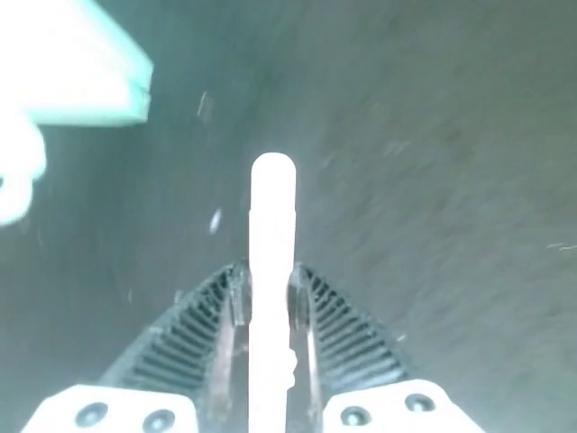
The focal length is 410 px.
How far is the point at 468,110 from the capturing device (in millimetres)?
217

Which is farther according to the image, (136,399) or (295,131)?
(295,131)

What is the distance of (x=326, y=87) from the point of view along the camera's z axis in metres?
0.21

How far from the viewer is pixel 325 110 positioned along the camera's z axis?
8.41 inches

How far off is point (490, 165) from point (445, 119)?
0.112 ft

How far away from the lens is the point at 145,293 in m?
0.21

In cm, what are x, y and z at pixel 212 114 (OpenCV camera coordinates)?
(-3.8, -4.9, 21.0)

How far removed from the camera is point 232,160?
8.28 inches

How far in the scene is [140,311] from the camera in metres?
0.21

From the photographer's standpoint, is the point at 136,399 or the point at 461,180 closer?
the point at 136,399

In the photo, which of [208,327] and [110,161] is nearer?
[208,327]

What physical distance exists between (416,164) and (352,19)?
0.272 feet

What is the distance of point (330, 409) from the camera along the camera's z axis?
0.254 feet

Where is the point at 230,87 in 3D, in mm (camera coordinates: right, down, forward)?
(-29, -63, 211)

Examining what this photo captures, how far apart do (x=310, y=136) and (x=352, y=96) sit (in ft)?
0.10

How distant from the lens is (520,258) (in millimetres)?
219

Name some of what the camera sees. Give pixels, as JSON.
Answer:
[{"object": "thin white stick", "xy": [271, 207]}]

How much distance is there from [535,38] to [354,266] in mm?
157
